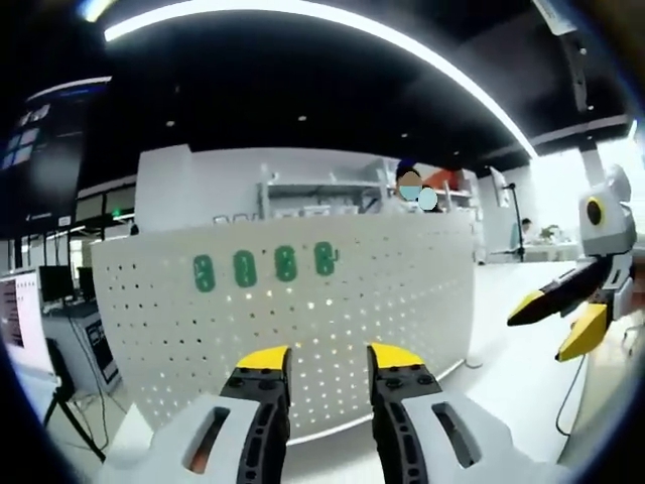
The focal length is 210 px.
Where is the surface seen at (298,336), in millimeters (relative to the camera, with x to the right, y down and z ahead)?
(-37, 119, 266)

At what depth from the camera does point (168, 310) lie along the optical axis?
206 mm

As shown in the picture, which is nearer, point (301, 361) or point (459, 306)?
point (301, 361)

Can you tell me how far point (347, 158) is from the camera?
3.14 metres

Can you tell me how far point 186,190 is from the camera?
225.9 cm

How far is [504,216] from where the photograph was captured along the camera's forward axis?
3552 millimetres

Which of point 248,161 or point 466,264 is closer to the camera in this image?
point 466,264

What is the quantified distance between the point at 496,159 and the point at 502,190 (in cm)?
340.2

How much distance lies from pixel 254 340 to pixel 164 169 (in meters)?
2.96

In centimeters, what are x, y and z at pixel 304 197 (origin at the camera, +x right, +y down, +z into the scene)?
(-28.9, -66.1, 280.9)

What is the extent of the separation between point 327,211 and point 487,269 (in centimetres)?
167.0

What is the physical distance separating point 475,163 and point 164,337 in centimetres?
550.2

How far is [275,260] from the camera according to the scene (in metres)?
0.26

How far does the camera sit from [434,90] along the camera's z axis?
1870 mm

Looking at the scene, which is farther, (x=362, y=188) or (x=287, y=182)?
(x=362, y=188)

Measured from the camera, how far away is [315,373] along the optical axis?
0.894 feet

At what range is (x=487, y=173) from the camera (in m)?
4.09
